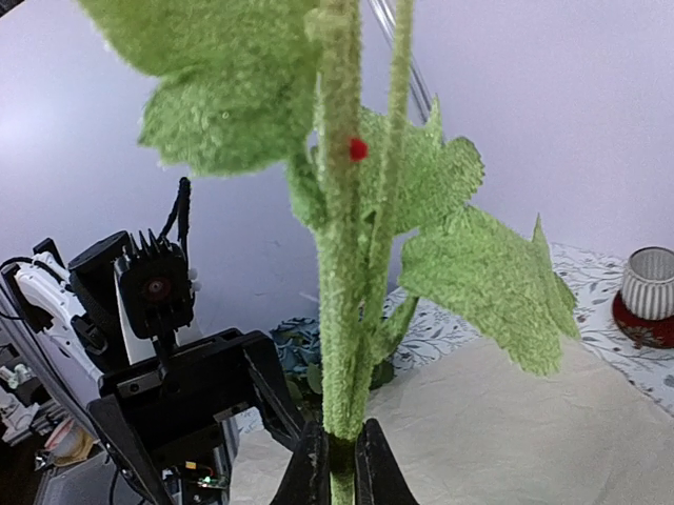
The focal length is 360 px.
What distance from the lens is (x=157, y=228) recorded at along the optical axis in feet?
2.046

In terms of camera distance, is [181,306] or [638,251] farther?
[638,251]

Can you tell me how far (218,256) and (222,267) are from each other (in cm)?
2.5

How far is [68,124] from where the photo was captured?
51.1 centimetres

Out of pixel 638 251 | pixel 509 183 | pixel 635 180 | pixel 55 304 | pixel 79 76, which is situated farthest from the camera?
pixel 509 183

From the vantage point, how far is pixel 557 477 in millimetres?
275

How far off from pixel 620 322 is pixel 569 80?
1.215 ft

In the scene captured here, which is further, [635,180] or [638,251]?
[635,180]

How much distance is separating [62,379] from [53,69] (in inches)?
24.71

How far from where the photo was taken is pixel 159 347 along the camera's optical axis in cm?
19.8

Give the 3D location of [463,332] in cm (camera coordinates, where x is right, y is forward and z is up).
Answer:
(20.5, 55.4, -13.5)

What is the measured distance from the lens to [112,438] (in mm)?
134

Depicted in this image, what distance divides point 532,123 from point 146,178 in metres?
0.712

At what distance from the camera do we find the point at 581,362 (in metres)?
0.385

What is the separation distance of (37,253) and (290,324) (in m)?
0.417

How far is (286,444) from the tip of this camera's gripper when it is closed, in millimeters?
113

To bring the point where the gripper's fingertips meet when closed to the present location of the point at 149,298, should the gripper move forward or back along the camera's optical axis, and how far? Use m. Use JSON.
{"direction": "forward", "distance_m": 0.065}

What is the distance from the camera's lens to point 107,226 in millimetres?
585

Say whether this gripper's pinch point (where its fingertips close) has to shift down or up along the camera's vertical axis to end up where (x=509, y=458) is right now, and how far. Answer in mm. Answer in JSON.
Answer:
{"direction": "down", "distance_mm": 182}

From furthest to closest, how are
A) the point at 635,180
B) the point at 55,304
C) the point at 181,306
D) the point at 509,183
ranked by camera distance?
the point at 509,183, the point at 635,180, the point at 55,304, the point at 181,306

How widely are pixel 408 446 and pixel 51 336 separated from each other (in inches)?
20.43

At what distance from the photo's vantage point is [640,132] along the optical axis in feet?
1.215

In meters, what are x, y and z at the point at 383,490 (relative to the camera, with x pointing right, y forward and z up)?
(0.009, 0.059, -0.047)

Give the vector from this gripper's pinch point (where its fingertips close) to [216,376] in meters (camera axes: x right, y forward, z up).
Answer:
(-0.074, 0.104, -0.022)

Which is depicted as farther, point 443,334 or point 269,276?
point 269,276

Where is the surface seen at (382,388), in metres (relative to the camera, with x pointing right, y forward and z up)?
(0.068, 0.523, -0.212)

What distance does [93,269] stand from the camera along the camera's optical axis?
0.213 m
